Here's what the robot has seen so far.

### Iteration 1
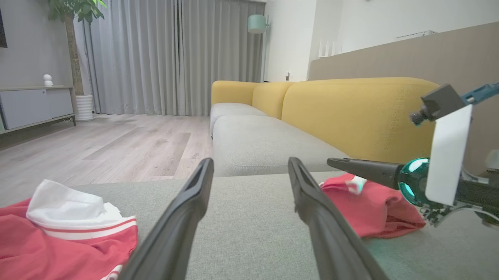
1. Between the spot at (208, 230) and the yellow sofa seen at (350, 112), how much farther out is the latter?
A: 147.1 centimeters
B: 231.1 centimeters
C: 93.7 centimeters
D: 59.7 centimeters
D

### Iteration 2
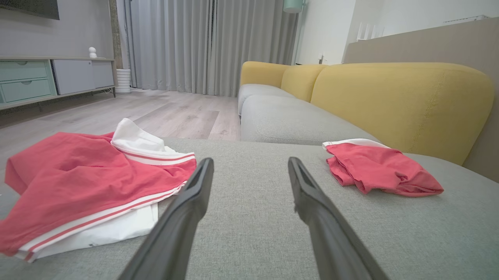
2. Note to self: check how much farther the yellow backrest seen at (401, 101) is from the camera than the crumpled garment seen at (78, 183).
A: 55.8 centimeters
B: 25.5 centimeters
A
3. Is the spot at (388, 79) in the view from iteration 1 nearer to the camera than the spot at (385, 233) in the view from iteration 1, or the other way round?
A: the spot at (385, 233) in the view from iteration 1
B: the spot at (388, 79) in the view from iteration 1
A
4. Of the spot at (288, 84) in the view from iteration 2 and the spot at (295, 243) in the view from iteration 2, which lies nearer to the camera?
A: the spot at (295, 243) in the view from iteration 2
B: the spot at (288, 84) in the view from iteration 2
A
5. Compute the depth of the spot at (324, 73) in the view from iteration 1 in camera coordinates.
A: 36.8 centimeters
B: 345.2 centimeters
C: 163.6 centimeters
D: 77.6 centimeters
C
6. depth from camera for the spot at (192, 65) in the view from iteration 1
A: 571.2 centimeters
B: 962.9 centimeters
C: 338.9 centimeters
C
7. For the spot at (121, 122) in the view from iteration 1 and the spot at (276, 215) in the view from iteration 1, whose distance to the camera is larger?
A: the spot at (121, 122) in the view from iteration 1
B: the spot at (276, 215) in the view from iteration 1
A
